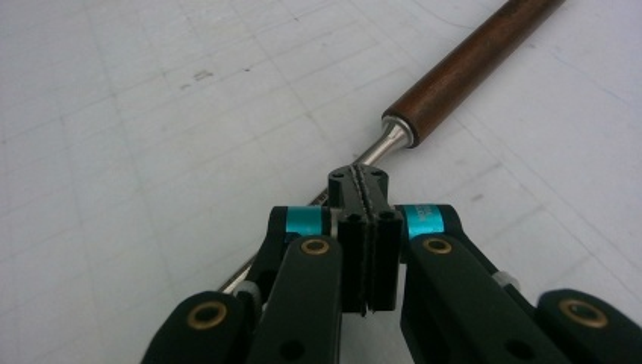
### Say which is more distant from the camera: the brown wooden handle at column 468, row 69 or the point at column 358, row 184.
The brown wooden handle at column 468, row 69 is further away.

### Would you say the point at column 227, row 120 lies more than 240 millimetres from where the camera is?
No.

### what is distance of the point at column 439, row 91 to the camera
Roughly 121 millimetres from the viewpoint.

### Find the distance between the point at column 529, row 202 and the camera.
About 106 millimetres.

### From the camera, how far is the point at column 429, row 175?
Close to 114 millimetres.

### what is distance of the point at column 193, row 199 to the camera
Depth: 117 millimetres.

